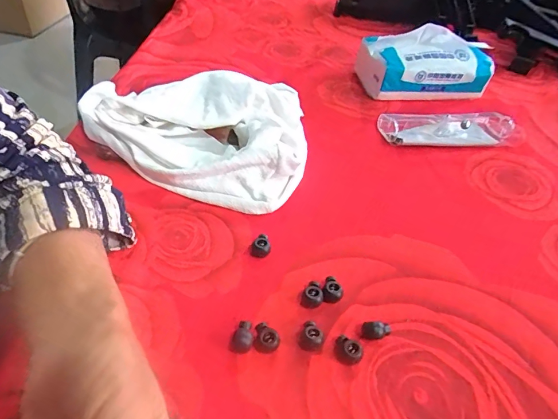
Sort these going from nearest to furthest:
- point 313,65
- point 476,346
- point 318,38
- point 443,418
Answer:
point 443,418 → point 476,346 → point 313,65 → point 318,38

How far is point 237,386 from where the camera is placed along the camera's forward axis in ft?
0.82

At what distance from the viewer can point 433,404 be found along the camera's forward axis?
25.3 centimetres

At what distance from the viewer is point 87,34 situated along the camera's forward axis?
3.252 feet

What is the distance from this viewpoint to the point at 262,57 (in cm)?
58.8

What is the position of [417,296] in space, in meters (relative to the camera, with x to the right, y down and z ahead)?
(0.107, 0.067, 0.309)

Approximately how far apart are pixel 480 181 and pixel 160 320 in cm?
33.6

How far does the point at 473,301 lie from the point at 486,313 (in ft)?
0.04

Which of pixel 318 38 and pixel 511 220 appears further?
pixel 318 38

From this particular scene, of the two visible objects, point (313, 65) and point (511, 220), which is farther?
point (313, 65)

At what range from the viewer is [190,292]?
29.5 cm

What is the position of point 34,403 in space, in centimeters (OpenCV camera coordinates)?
(-11.4, 9.1, 18.9)

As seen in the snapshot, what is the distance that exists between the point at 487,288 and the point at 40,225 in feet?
1.06

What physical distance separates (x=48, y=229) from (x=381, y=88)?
1.346 feet

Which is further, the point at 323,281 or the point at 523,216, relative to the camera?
the point at 523,216

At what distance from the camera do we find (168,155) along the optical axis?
362 mm

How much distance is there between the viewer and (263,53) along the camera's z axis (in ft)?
1.96

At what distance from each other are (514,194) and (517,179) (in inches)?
1.00

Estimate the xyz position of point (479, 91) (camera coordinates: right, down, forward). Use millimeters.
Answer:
(265, -156, 525)

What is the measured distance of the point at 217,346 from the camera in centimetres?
26.8

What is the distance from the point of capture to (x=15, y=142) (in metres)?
0.27

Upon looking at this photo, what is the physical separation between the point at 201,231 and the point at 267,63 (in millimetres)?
336

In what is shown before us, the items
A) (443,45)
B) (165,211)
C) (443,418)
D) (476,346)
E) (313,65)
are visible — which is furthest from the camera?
(313,65)
